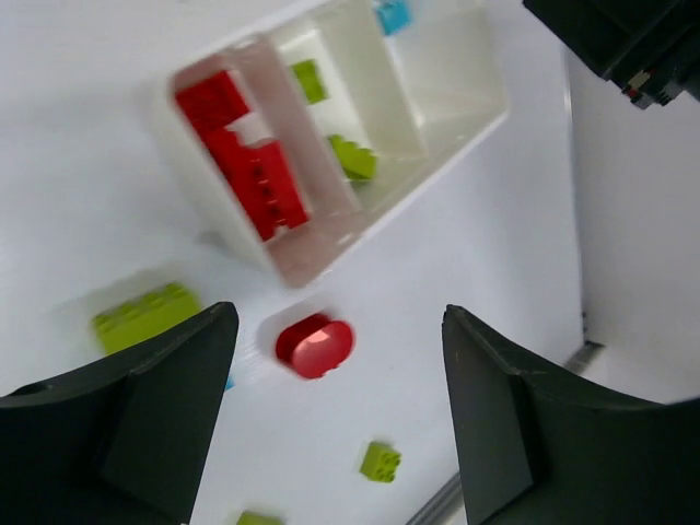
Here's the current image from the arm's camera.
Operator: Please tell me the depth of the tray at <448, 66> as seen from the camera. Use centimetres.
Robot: Its depth is about 38.3 cm.
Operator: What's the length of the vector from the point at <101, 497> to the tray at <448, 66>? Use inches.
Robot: Best guess: 15.8 in.
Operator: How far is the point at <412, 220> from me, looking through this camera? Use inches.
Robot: The depth is 17.6 in.
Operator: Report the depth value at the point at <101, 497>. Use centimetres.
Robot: Its depth is about 7.6 cm.
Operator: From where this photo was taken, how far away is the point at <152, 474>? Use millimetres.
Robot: Its depth is about 91 mm.
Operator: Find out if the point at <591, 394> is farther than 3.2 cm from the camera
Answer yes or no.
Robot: Yes.
